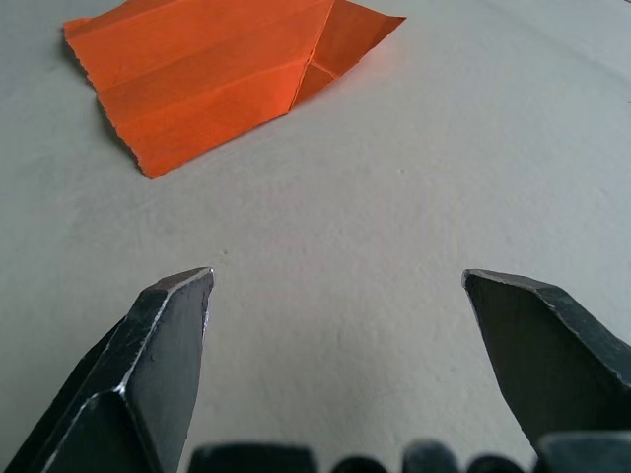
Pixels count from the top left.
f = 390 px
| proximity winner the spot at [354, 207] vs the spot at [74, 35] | The spot at [354, 207] |
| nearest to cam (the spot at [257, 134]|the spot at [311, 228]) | The spot at [311, 228] |
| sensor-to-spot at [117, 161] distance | 6.8 inches |
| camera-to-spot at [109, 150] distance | 6.9 inches |
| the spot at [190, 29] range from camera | 8.7 inches |
